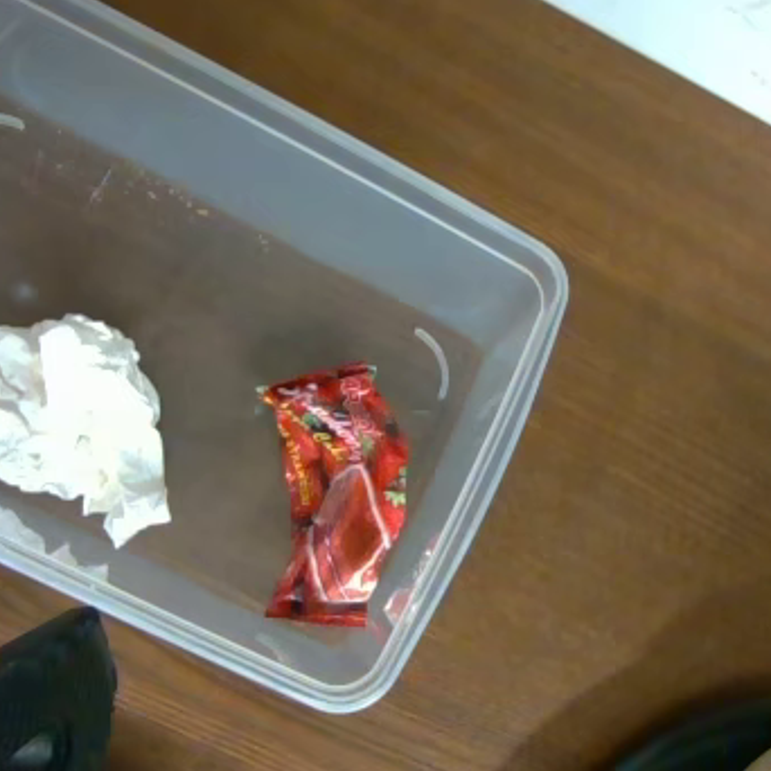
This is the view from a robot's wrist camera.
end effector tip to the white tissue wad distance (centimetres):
26.3
